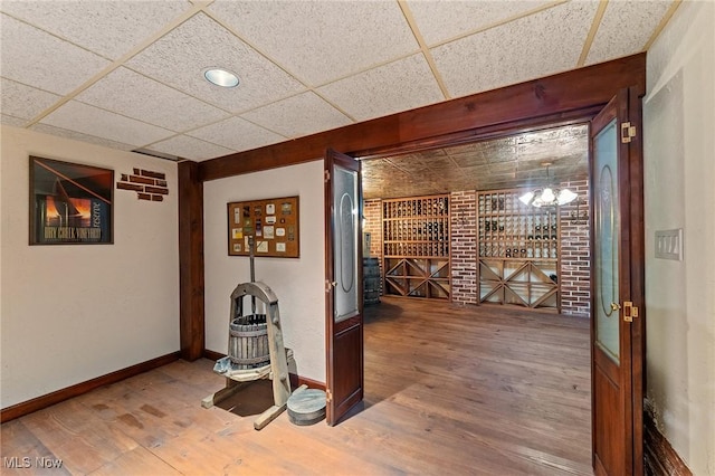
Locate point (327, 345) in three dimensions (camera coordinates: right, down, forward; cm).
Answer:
(-22, 80, 220)

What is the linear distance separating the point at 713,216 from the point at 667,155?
1.41ft

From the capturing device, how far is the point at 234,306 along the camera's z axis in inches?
110

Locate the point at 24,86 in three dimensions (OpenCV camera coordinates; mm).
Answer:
(-1961, -890, 1735)

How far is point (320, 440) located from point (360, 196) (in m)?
1.94

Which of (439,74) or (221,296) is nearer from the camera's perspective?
(439,74)

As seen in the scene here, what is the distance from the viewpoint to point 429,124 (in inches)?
83.4

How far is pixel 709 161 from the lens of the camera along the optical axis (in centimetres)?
105

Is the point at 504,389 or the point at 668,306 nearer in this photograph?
the point at 668,306

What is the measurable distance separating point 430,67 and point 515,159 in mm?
2671

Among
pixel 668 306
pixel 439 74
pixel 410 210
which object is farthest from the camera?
pixel 410 210

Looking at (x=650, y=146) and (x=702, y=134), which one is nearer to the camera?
(x=702, y=134)

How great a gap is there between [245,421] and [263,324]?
735 millimetres

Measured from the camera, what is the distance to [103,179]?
290 centimetres

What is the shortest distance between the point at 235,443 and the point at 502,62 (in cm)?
291

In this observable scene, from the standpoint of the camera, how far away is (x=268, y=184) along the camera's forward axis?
10.3 feet

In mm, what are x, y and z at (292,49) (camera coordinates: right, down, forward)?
(-318, -917, 1438)

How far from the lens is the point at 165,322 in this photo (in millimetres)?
3414

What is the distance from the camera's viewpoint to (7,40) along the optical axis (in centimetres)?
133

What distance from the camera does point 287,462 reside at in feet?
6.15

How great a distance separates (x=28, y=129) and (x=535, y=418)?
469 centimetres

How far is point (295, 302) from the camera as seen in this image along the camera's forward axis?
116 inches

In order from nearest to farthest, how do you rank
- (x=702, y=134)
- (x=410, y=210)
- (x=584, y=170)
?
(x=702, y=134) < (x=584, y=170) < (x=410, y=210)
